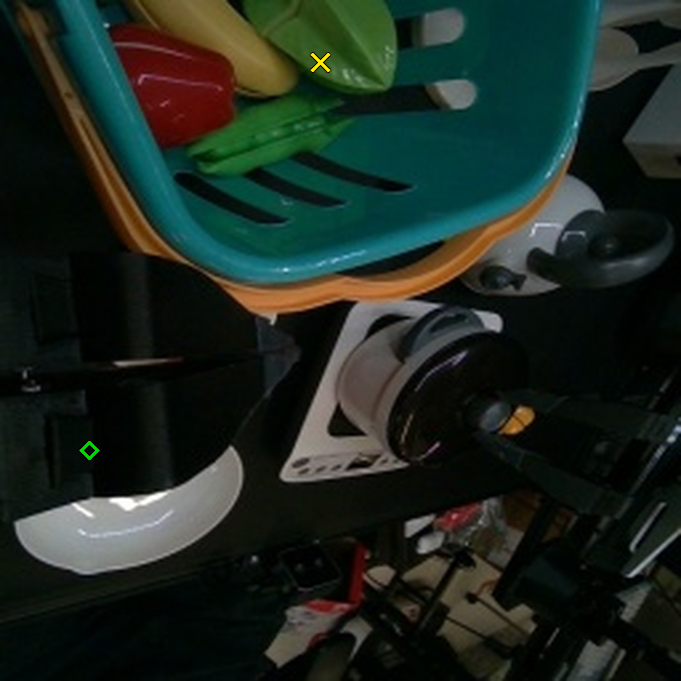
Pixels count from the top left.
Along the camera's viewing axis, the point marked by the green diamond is 72 millimetres out.
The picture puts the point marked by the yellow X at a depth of 233 millimetres.
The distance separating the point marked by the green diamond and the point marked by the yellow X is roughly 240 millimetres.
